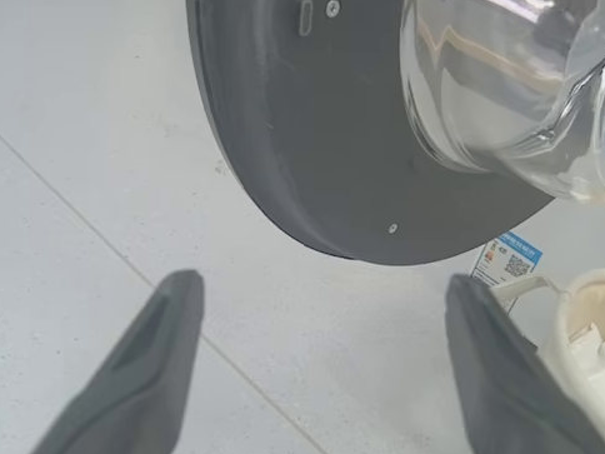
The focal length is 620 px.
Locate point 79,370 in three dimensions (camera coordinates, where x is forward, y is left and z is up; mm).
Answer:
(665, 235, -152)

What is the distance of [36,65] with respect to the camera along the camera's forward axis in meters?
1.202

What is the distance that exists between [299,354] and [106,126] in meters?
0.566

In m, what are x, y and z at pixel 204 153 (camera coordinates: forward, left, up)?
(1.049, 0.165, 0.123)

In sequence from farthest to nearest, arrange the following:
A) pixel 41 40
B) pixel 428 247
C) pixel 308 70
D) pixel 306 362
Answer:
1. pixel 41 40
2. pixel 306 362
3. pixel 428 247
4. pixel 308 70

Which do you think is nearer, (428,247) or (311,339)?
(428,247)

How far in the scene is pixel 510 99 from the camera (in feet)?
0.970

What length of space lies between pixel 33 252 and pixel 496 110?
2.158ft

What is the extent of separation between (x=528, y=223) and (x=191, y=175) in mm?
526

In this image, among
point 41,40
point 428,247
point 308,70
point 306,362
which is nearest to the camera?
point 308,70

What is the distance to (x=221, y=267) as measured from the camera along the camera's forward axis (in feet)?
2.739

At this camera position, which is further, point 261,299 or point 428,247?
point 261,299

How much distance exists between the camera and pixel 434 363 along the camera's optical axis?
75.6cm

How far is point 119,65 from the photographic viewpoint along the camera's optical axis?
1260 millimetres

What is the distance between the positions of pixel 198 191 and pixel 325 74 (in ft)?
2.297

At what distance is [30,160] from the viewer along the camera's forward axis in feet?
3.105

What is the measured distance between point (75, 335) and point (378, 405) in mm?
345

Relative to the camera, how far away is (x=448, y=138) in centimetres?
34.1

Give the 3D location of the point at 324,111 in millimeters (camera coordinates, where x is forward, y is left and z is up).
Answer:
(296, -10, 55)

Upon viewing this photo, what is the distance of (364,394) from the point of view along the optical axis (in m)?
0.701

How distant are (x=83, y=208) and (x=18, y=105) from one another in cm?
31.4

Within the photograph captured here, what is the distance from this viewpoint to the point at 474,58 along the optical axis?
291 millimetres

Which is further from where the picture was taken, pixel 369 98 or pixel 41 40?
pixel 41 40
